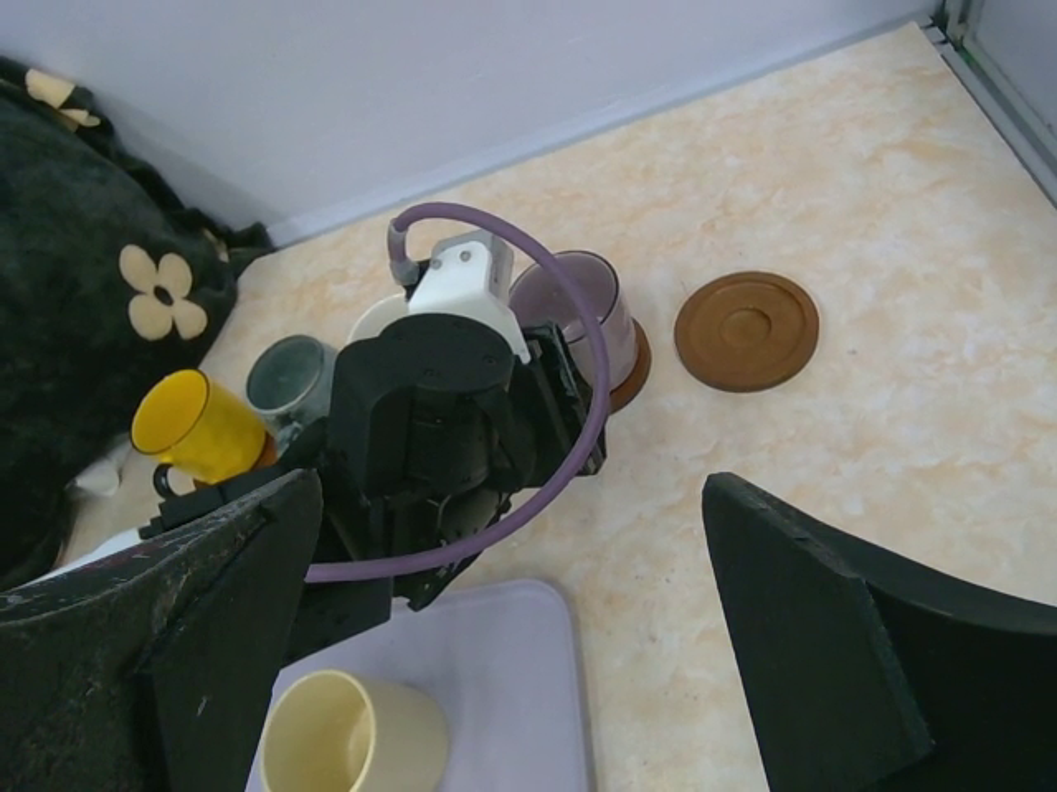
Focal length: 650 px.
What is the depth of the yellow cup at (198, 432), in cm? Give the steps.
Real size ≈ 7.9 cm
Edges: (177, 466), (227, 390)
Apparent size = √((227 - 177)² + (466 - 390)²) = 91 px
Depth = focal length · real size / apparent size = 650 · 7.9 / 91 = 56.4 cm
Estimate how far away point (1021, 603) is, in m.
0.08
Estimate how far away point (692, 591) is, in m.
0.44
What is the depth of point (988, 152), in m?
0.52
